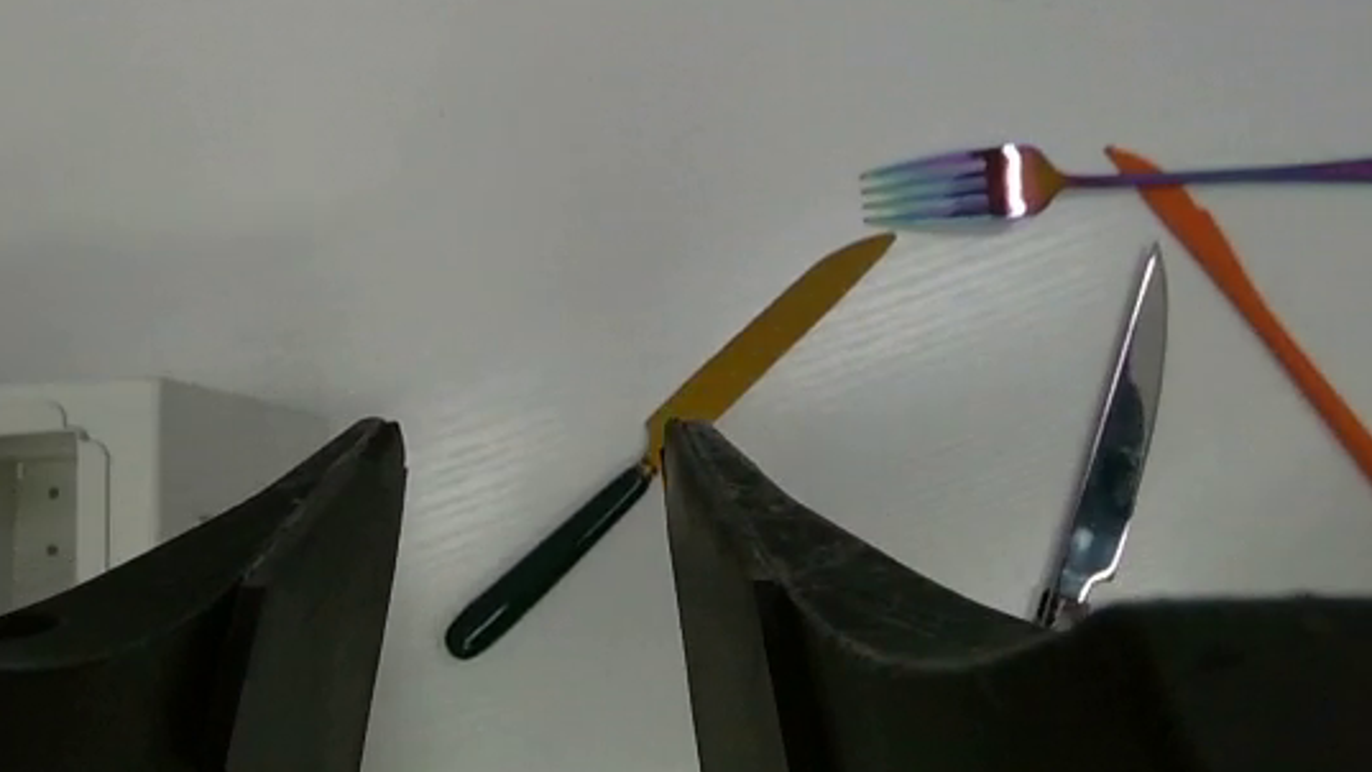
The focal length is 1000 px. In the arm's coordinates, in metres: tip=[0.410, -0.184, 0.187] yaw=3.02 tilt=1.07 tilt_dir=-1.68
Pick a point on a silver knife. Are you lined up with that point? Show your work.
Silver knife: at (1107, 492)
Going straight down, the gripper lands at: (565, 476)
Offset right in the picture ~ 0.173 m
Offset up in the picture ~ -0.007 m
Picture right, in the arm's axes = (cos(yaw), sin(yaw)) = (cos(3.02), sin(3.02)) = (-0.993, 0.121)
Picture up, in the arm's axes = (-sin(yaw), cos(yaw)) = (-0.121, -0.993)
Move = offset right * picture right + offset up * picture up = 0.173 * (-0.993, 0.121) + (-0.007) * (-0.121, -0.993) = (-0.171, 0.028) m
Goal = tip + move = (0.410, -0.184) + (-0.171, 0.028) = (0.239, -0.156) m
Length of the move = sqrt((-0.171)**2 + 0.028**2) = 0.173 m
Lined up (within 0.02 m)? 0.173 >= 0.02, so no
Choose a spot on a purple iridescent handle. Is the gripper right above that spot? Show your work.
Purple iridescent handle: at (1311, 169)
Going straight down, the gripper lands at: (565, 476)
Offset right in the picture ~ 0.253 m
Offset up in the picture ~ 0.099 m
Picture right, in the arm's axes = (cos(yaw), sin(yaw)) = (cos(3.02), sin(3.02)) = (-0.993, 0.121)
Picture up, in the arm's axes = (-sin(yaw), cos(yaw)) = (-0.121, -0.993)
Move = offset right * picture right + offset up * picture up = 0.253 * (-0.993, 0.121) + 0.099 * (-0.121, -0.993) = (-0.263, -0.068) m
Goal = tip + move = (0.410, -0.184) + (-0.263, -0.068) = (0.147, -0.252) m
Length of the move = sqrt((-0.263)**2 + (-0.068)**2) = 0.272 m
Lined up (within 0.02 m)? 0.272 >= 0.02, so no
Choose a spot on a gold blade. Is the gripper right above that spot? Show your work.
Gold blade: at (829, 279)
Going straight down, the gripper lands at: (565, 476)
Offset right in the picture ~ 0.088 m
Offset up in the picture ~ 0.063 m
Picture right, in the arm's axes = (cos(yaw), sin(yaw)) = (cos(3.02), sin(3.02)) = (-0.993, 0.121)
Picture up, in the arm's axes = (-sin(yaw), cos(yaw)) = (-0.121, -0.993)
Move = offset right * picture right + offset up * picture up = 0.088 * (-0.993, 0.121) + 0.063 * (-0.121, -0.993) = (-0.095, -0.052) m
Goal = tip + move = (0.410, -0.184) + (-0.095, -0.052) = (0.315, -0.236) m
Length of the move = sqrt((-0.095)**2 + (-0.052)**2) = 0.108 m
Lined up (within 0.02 m)? 0.108 >= 0.02, so no
